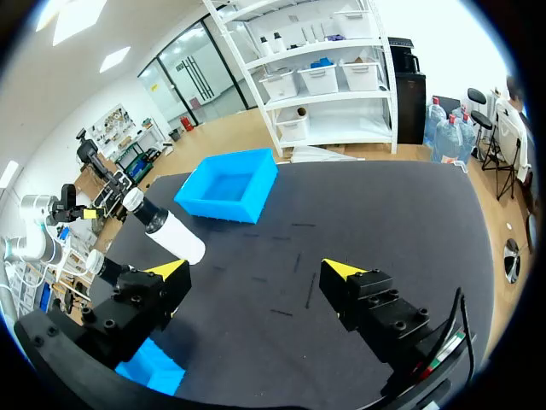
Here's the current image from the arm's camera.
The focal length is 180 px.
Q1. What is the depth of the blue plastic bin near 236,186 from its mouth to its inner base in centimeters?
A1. 6.9 cm

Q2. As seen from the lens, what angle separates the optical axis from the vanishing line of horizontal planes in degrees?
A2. 46°

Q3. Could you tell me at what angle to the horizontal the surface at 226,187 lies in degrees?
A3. 2°

